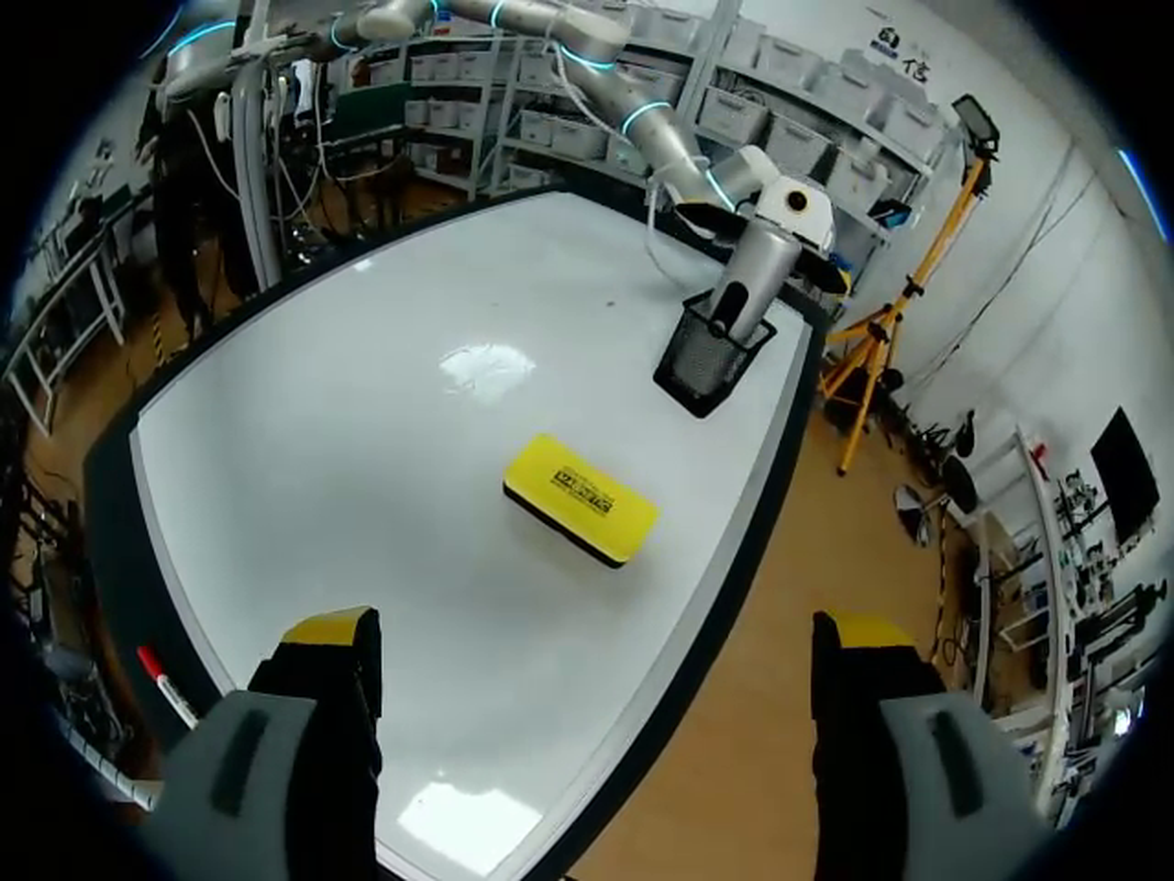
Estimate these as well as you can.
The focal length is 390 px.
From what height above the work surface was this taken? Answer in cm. 26.0 cm.
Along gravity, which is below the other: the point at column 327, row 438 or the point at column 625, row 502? The point at column 327, row 438.
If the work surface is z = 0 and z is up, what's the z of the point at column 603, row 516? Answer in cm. 2.6 cm.
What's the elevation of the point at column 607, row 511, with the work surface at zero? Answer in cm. 2.7 cm.
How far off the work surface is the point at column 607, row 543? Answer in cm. 2.6 cm.
